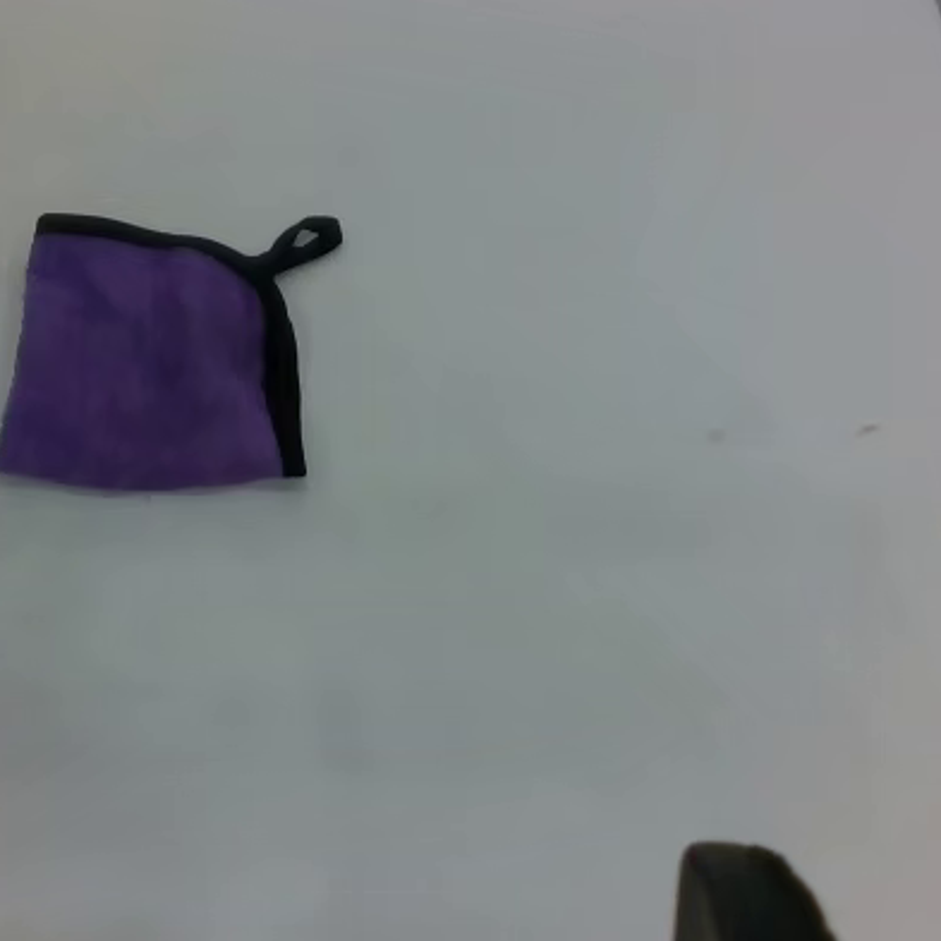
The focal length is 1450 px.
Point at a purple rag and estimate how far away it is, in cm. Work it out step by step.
Pixel: (152, 355)
Edges: (22, 323), (297, 366)
Span in pixels = √((297 − 22)² + (366 − 323)²) = 278 px
Actual span ≈ 11.1 cm
Depth = focal length × actual span ÷ span in pixels = 1450 × 11.1 ÷ 278 = 57.9 cm
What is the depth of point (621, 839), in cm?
48.7
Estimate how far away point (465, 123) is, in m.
0.659
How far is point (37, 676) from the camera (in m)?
0.516
